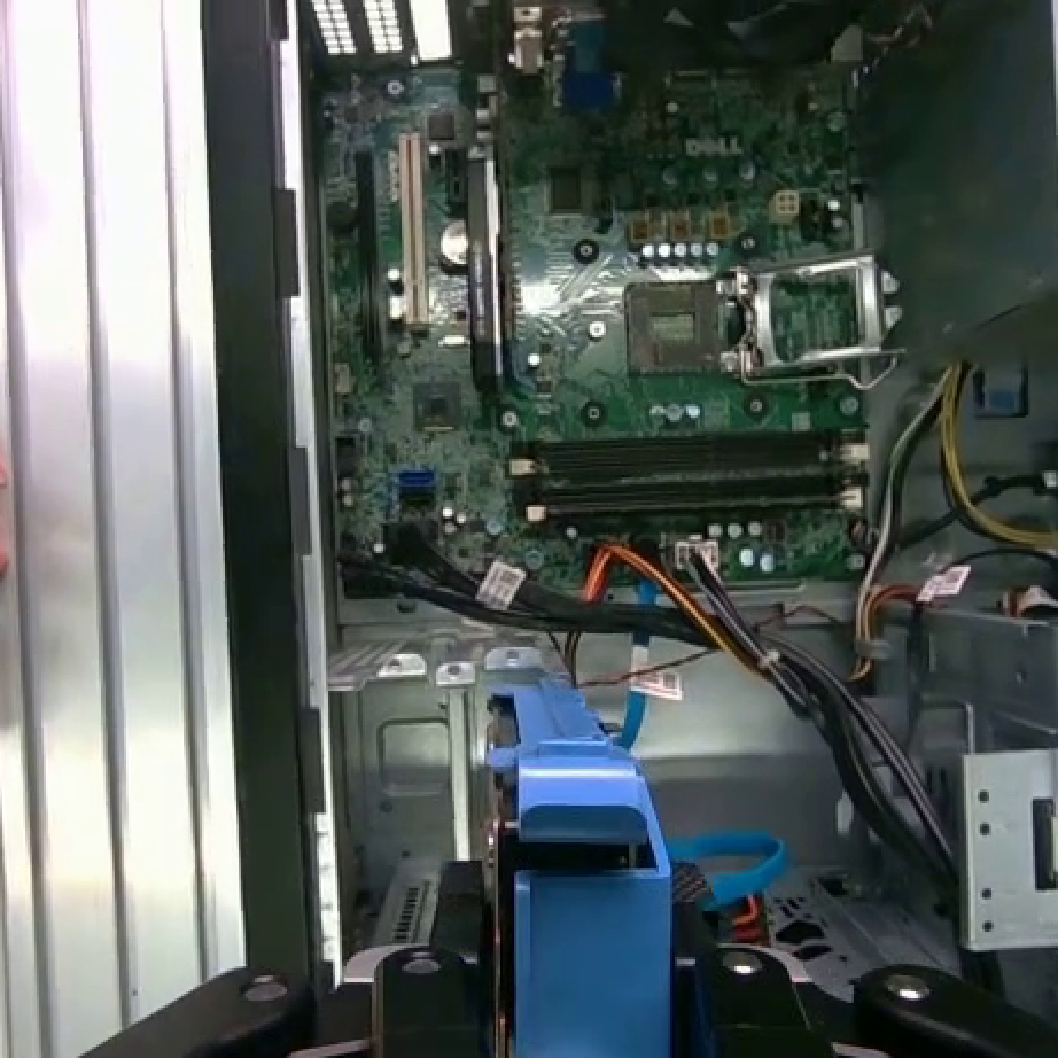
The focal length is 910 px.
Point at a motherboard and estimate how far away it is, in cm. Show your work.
Location: (549, 251)
Edge pixels: (330, 333), (855, 318)
Apparent size = √((855 - 330)² + (333 - 318)²) = 525 px
Real size ≈ 24.3 cm
Distance from the camera = focal length × real size / apparent size = 910 × 24.3 / 525 = 42.1 cm
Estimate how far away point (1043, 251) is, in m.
0.290
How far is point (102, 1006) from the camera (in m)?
0.439
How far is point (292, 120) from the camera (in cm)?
26.8
